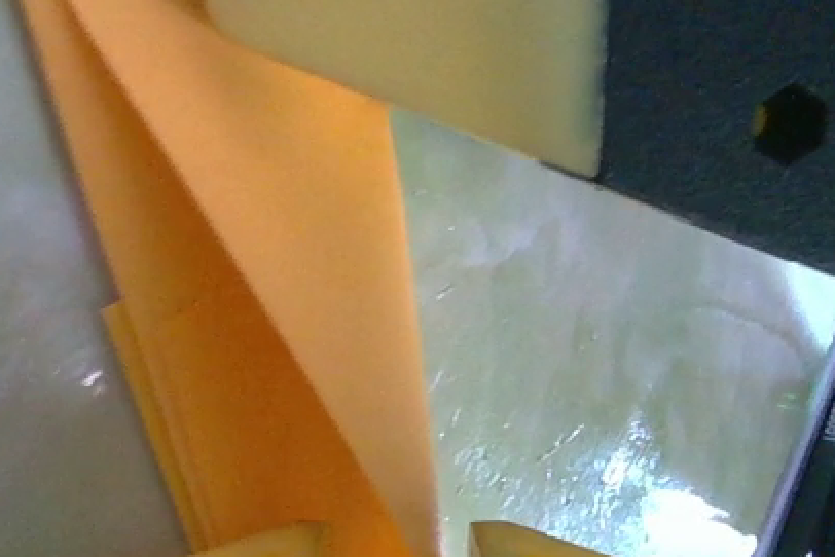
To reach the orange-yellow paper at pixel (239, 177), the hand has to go left.
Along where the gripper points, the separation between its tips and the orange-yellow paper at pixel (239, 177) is 1.3 centimetres.
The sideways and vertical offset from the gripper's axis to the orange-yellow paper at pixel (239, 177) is 1.8 centimetres left and 3.7 centimetres up.
